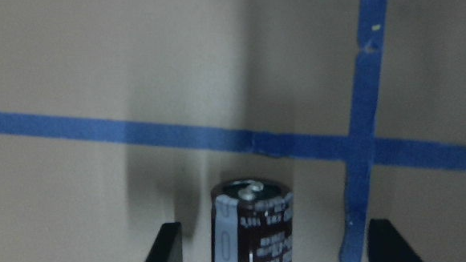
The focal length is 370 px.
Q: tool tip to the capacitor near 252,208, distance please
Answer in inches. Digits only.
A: 1.4
